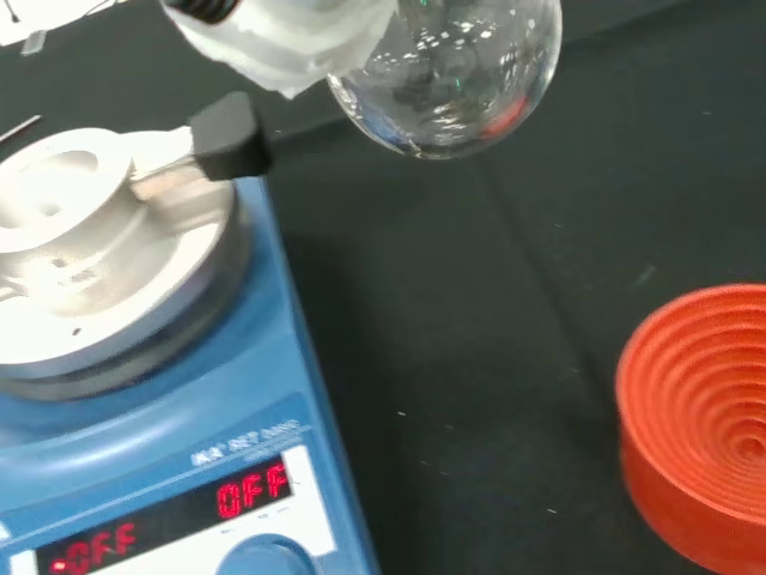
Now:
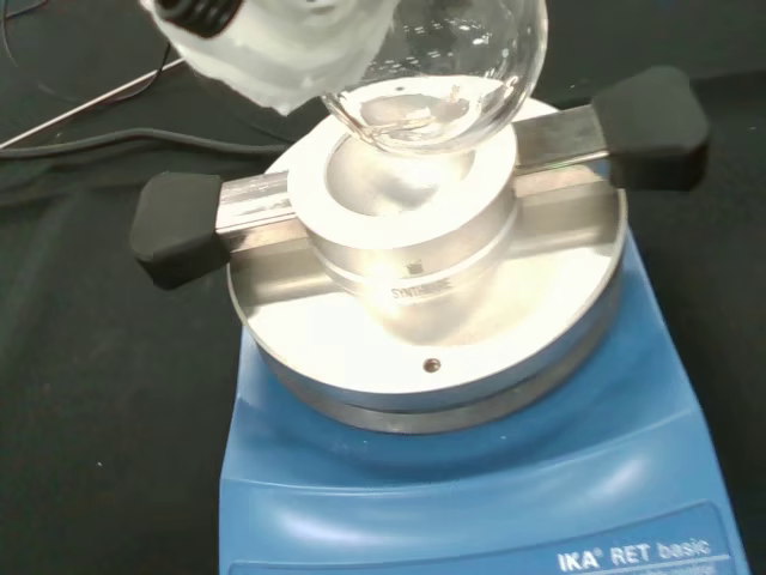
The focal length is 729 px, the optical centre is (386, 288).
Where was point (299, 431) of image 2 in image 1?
[6, 417]
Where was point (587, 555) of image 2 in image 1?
[212, 450]
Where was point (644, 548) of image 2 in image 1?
[252, 434]
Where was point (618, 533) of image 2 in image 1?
[233, 429]
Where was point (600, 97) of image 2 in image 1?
[197, 119]
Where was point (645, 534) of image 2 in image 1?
[252, 425]
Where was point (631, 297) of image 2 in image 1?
[261, 266]
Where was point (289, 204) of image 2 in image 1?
out of view
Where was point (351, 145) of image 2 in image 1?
[16, 183]
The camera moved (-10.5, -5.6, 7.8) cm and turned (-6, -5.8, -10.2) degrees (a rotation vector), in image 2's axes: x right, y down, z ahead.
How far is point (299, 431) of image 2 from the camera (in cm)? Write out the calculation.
Match in image 1: (6, 417)
Lens distortion: small
Corrected for the turn = (6, 417) rotated by (6, 5.8, 10.2) degrees = (89, 277)
Parallax in x = 89 - 299 = -210 px
Pixels from centre = 89 - 386 = -297 px
Depth = (focal length × move right - pixels from centre × move ahead) / parallax = (729 × (-10.5) - (-297) × 7.8) / (-210) = (-7654.5 - (-2316.6)) / (-210) = -5337.9 / (-210) = 25.4 cm
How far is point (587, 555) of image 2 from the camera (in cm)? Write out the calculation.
Match in image 1: (212, 450)
Lens distortion: small
Corrected for the turn = (212, 450) rotated by (6, 5.8, 10.2) degrees = (272, 344)
Parallax in x = 272 - 587 = -315 px
Pixels from centre = 272 - 386 = -114 px
Depth = (focal length × move right - pixels from centre × move ahead) / parallax = (729 × (-10.5) - (-114) × 7.8) / (-315) = (-7654.5 - (-889.2)) / (-315) = -6765.3 / (-315) = 21.5 cm
